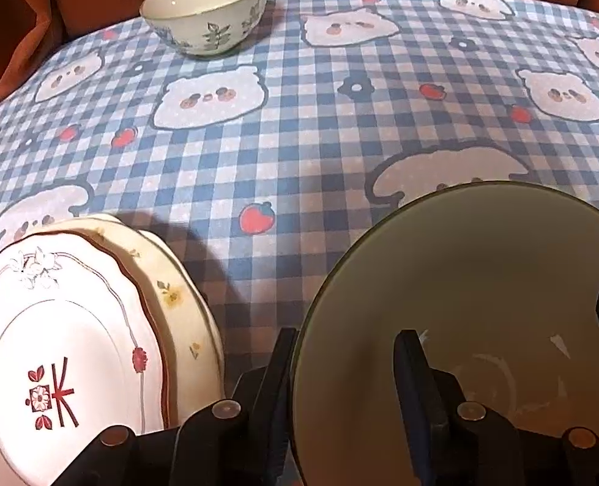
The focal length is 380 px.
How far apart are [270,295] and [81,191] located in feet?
0.605

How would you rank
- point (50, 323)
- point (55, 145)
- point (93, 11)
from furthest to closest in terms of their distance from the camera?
point (93, 11) → point (55, 145) → point (50, 323)

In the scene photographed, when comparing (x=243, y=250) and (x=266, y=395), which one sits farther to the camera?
(x=243, y=250)

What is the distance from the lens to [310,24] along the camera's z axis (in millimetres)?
350

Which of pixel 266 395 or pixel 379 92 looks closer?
pixel 266 395

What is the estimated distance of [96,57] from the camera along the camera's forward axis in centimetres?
37.5

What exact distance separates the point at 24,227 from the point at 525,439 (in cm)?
35.0

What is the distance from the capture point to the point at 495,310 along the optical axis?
119 mm

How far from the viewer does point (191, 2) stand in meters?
0.321

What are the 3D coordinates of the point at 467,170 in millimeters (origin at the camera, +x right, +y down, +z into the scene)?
(117, -51, 242)

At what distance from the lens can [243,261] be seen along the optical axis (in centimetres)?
22.5

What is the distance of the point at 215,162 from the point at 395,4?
29.7 centimetres

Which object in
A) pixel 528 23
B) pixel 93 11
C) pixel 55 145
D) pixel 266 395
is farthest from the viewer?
pixel 93 11

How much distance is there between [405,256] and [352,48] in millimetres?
284

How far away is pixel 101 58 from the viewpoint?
37.0cm

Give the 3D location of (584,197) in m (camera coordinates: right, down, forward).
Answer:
(0.212, -0.035, 0.223)

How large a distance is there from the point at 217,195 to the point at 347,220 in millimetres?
89

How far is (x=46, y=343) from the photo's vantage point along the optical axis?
0.179m

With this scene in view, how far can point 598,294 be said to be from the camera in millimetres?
98

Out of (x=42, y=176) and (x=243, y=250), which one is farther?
(x=42, y=176)

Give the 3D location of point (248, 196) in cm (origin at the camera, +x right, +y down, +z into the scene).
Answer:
(-3.4, -3.0, 24.7)

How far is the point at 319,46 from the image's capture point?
1.076 ft

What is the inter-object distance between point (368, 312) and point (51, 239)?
17.9cm
